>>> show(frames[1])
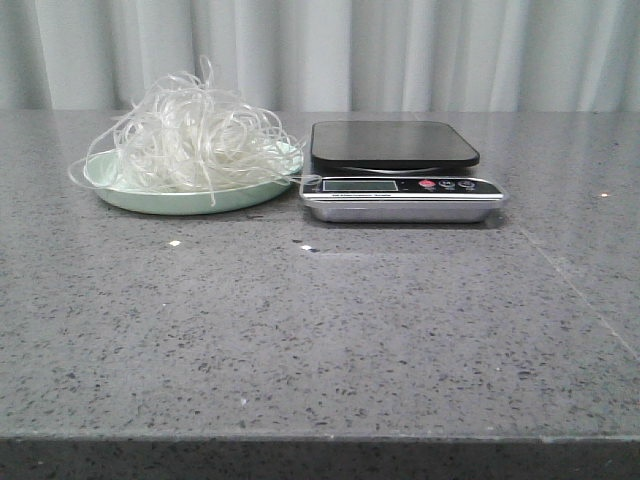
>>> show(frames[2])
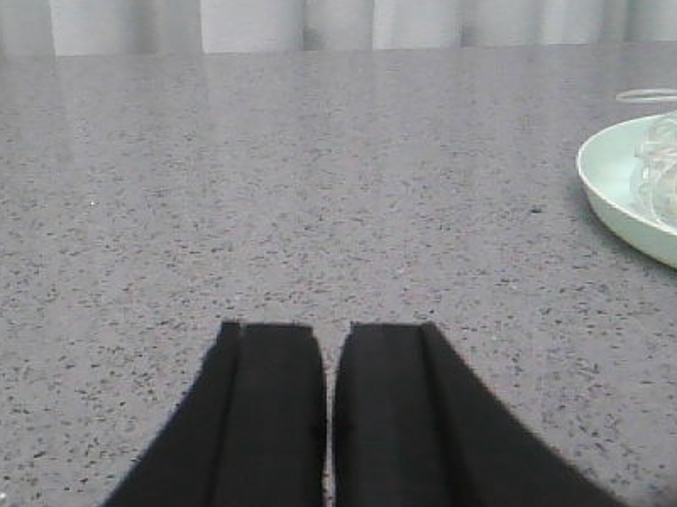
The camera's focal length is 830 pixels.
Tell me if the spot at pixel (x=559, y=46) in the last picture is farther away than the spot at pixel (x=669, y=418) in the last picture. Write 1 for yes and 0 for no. 1
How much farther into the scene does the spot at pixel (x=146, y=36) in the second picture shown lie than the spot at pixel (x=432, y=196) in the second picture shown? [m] Close to 0.327 m.
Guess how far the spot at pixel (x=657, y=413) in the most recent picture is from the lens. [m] That's 0.252 m.
